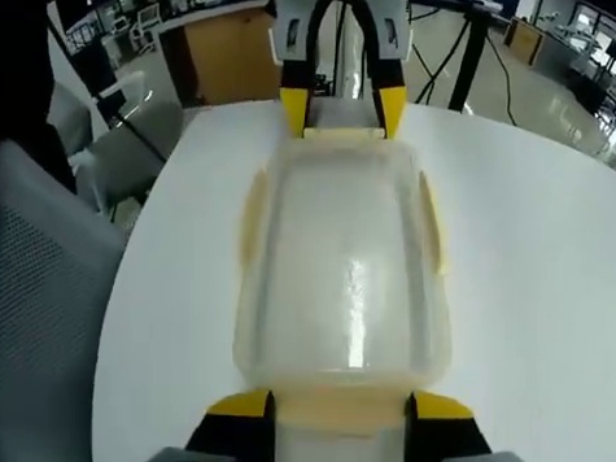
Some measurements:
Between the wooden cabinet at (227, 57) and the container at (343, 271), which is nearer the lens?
container
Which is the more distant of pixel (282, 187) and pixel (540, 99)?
pixel (540, 99)
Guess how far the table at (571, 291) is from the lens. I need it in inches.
5.9
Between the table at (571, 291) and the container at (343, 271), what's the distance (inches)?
8.2
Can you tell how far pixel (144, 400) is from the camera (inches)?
5.3
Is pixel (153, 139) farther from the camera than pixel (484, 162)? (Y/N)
Y
